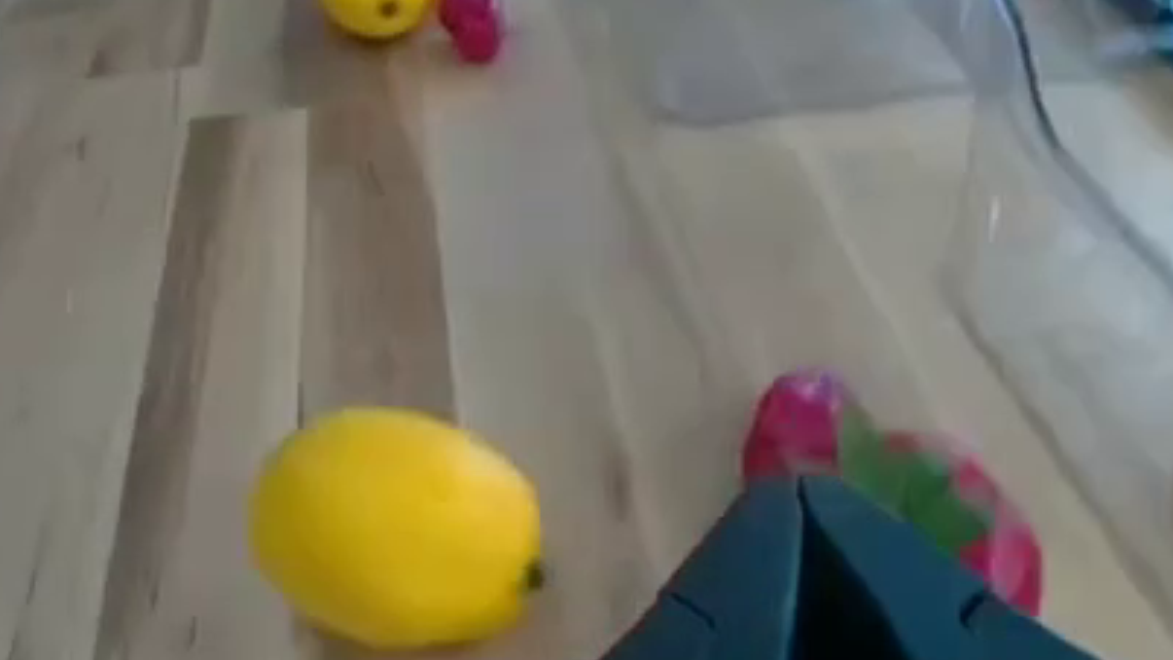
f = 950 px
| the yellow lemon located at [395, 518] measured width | 6.1 cm |
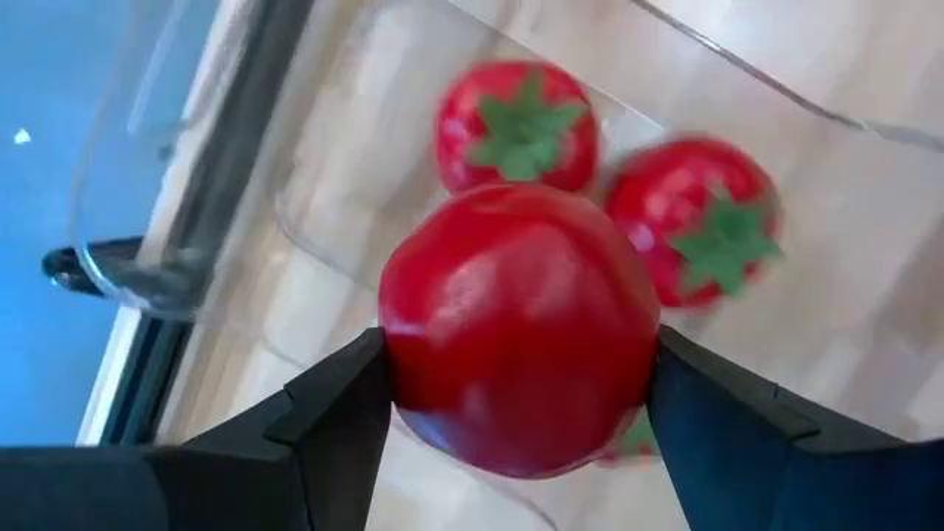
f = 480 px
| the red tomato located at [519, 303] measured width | 5.5 cm |
